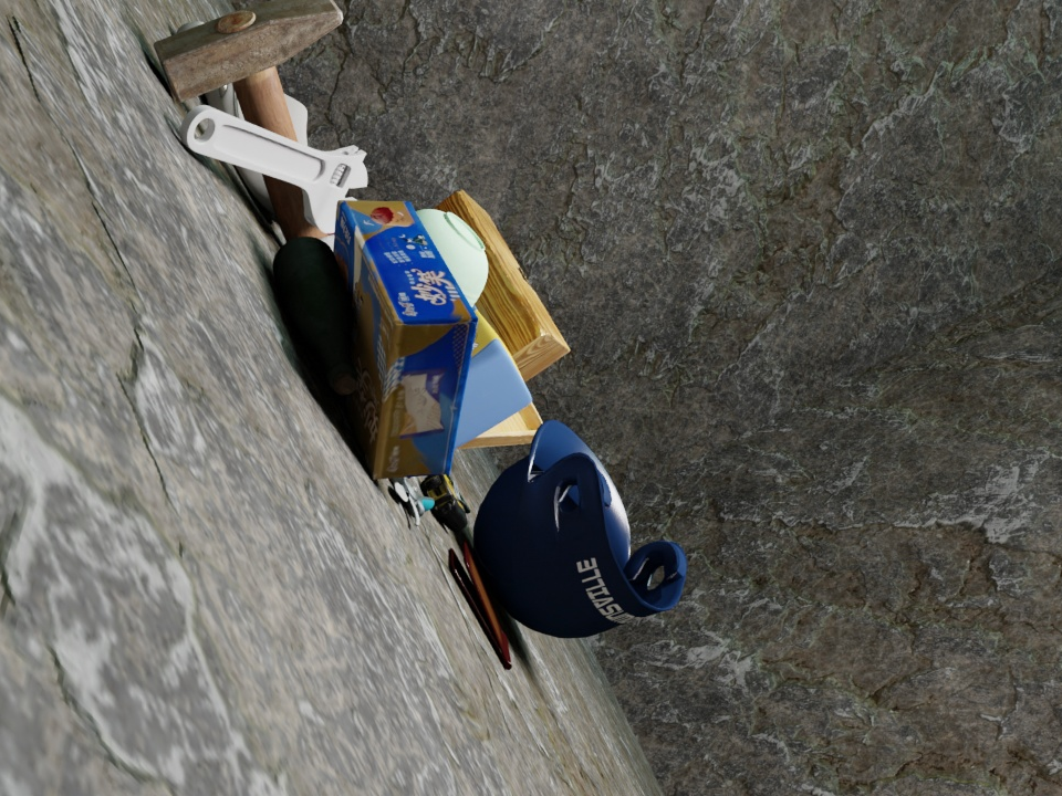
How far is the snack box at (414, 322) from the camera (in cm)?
85.5
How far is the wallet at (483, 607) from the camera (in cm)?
102.2
